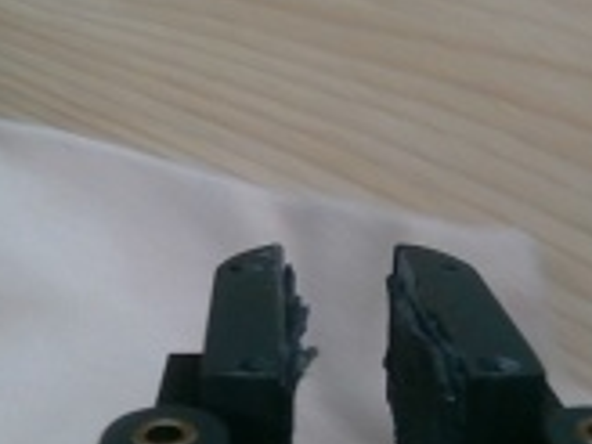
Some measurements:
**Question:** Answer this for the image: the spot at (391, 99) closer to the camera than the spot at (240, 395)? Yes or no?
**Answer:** No

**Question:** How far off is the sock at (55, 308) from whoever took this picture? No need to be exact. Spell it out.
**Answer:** Seventeen centimetres

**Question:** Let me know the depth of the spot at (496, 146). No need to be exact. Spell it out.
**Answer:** Eighteen centimetres

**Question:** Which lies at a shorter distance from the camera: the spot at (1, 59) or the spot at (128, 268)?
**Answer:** The spot at (128, 268)

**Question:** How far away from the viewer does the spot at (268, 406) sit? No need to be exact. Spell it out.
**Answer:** Seven centimetres

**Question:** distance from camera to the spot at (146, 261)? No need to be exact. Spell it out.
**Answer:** Seventeen centimetres

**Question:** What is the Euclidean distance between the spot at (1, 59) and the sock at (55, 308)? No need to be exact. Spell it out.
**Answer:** Ten centimetres

